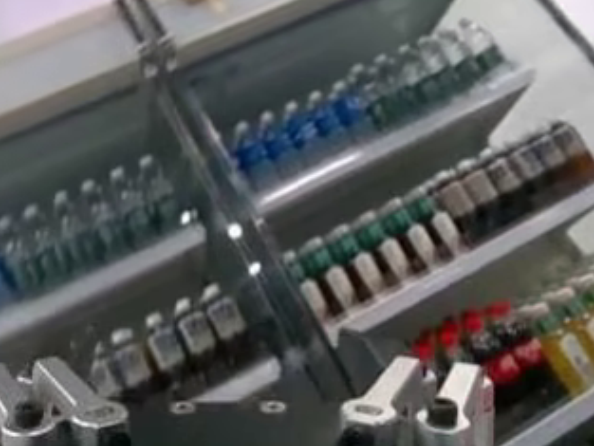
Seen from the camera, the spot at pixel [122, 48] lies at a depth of 1.4 m.
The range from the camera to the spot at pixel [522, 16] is 1.7 m.
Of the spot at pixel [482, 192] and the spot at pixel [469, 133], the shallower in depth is the spot at pixel [482, 192].
